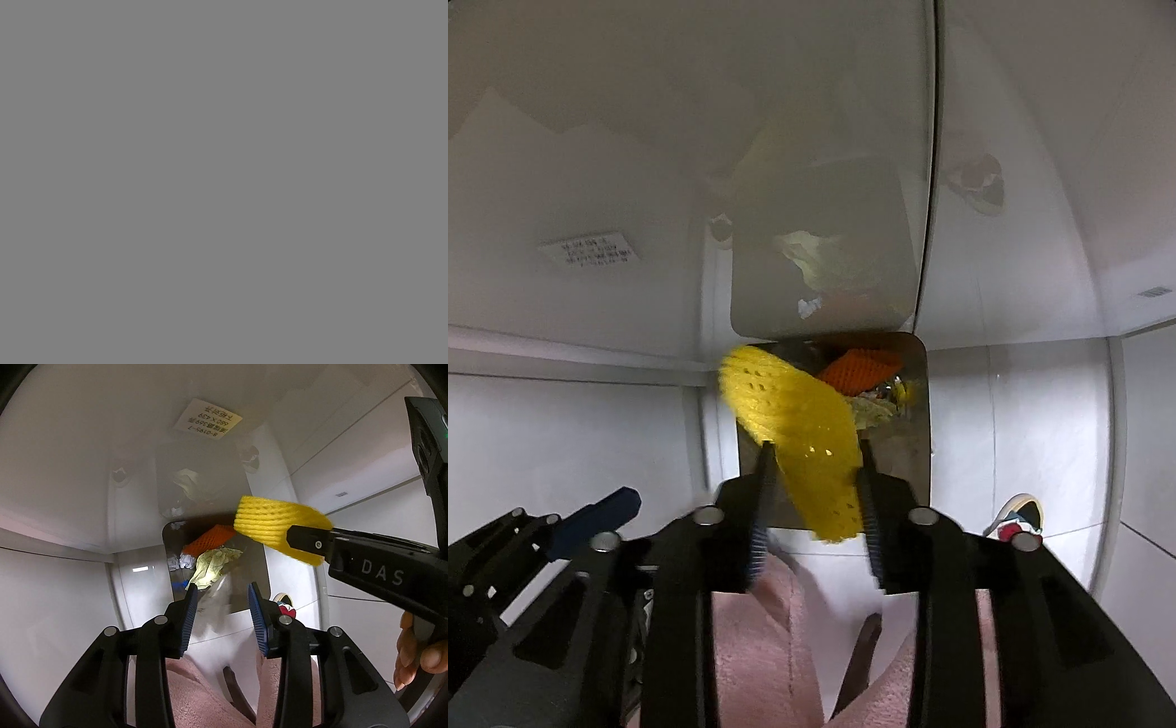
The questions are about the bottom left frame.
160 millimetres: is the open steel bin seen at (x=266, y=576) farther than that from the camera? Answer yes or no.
yes
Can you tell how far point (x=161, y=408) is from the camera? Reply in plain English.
From where the picture was taken, point (x=161, y=408) is about 74 millimetres away.
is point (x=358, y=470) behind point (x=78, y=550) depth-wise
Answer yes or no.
no
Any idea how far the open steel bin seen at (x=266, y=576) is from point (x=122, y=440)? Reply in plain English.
The estimated distance from point (x=122, y=440) to the open steel bin seen at (x=266, y=576) is 331 millimetres.
